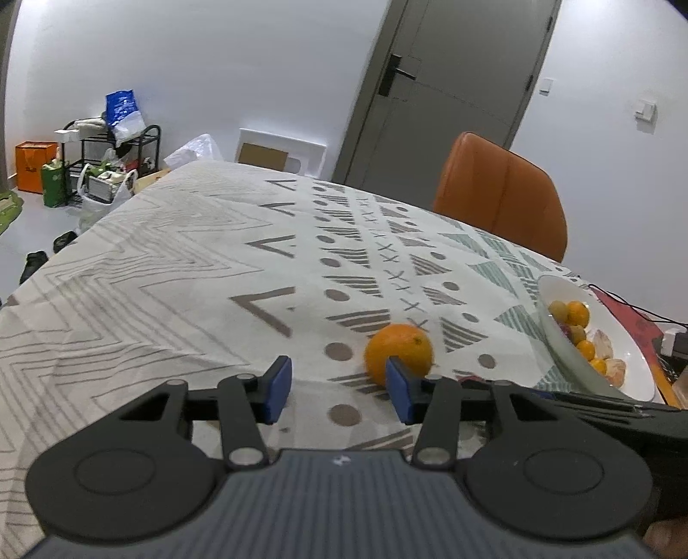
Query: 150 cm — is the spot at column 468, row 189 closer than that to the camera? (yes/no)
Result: Yes
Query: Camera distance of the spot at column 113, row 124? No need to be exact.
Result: 114 cm
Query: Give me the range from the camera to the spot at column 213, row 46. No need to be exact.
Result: 116 cm
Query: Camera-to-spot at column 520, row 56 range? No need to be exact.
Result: 118 cm
